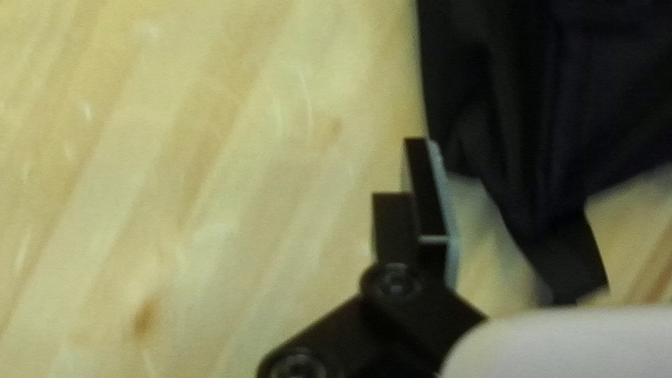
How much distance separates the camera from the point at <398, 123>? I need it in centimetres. Somewhere near 37.4 cm.
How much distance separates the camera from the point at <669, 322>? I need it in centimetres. Somewhere near 8.7 cm.
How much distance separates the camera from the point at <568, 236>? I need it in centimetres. Somewhere near 43.3 cm.
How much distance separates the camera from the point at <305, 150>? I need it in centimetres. Somewhere near 35.1 cm.
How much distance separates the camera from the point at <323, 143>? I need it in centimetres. Somewhere near 35.6 cm.
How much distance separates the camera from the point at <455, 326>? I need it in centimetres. Somewhere near 10.2 cm.
